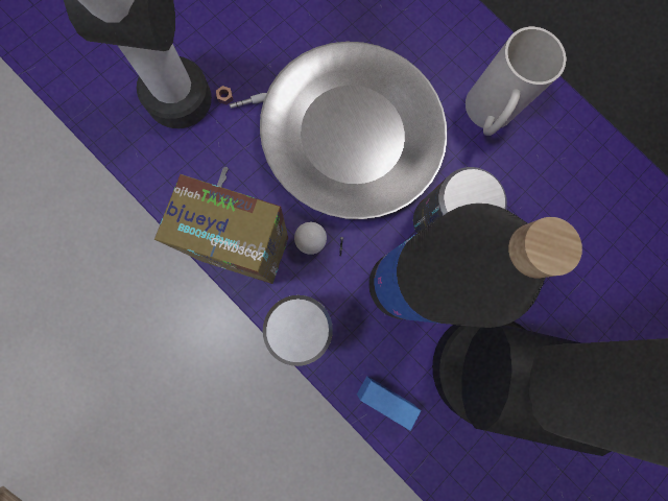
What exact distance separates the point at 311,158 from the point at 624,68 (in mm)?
539

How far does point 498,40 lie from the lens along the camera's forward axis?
1.862 ft

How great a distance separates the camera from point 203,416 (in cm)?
116.3

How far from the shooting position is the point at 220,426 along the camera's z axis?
1.16 m

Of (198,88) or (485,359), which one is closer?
(485,359)

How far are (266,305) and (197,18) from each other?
405 millimetres

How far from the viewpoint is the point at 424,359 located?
492 millimetres

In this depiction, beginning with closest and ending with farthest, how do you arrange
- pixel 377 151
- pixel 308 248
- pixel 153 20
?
pixel 153 20 < pixel 308 248 < pixel 377 151

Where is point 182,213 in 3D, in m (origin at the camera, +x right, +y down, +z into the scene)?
(-0.132, -0.032, 0.339)

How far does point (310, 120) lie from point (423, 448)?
0.44 m

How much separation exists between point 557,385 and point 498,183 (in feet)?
0.70

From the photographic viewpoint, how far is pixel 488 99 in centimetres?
49.3

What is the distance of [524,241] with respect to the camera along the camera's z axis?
0.20 metres

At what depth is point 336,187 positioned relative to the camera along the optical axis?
51.0 cm

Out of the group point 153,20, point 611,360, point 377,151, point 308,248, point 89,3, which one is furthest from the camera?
point 377,151

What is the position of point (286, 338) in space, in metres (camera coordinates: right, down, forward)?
(-0.044, 0.082, 0.365)

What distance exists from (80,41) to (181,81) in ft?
0.62

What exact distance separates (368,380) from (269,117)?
35.0 centimetres

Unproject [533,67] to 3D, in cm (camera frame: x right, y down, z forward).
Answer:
(25.1, -23.0, 49.2)

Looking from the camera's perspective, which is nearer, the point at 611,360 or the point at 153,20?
the point at 611,360

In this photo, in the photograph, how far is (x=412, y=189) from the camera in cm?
50.4

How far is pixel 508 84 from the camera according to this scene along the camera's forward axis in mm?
452
